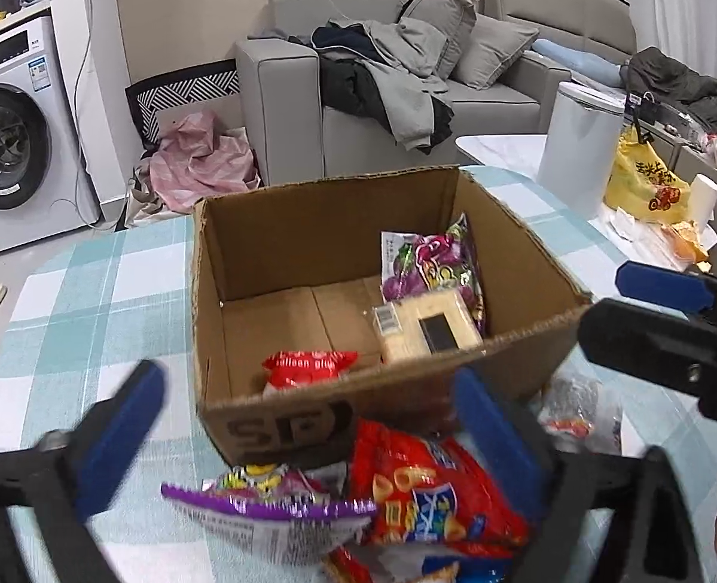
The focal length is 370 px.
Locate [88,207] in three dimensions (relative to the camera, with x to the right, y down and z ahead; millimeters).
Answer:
(-1219, -367, 1316)

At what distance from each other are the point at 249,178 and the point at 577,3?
2916 millimetres

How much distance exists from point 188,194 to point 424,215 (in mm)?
1425

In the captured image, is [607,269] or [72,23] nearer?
[607,269]

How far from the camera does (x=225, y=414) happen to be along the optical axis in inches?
6.21

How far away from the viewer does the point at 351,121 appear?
4.232 feet

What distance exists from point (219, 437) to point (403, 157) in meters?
1.442

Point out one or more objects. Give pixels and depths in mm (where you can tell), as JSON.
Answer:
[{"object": "checked tablecloth", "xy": [100, 292], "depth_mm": 363}, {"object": "small red packet", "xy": [310, 364], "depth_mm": 269}, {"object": "cardboard box", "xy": [322, 269], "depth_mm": 358}, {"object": "large red bag", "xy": [435, 496], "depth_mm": 176}, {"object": "pale wrapped block", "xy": [426, 331]}, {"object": "purple-edged foil packet", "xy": [262, 502], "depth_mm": 162}]

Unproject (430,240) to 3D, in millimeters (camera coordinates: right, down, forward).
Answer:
(64, -44, 319)

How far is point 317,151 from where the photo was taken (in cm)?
135.1

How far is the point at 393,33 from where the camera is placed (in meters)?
1.403

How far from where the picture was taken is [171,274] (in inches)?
15.51

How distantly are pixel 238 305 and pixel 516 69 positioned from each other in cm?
202.5

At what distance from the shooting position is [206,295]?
230 millimetres

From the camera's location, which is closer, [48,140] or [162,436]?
[162,436]

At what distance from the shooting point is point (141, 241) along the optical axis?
437 millimetres

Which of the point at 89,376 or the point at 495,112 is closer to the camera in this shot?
the point at 89,376

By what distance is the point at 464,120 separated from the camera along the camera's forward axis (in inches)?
57.19
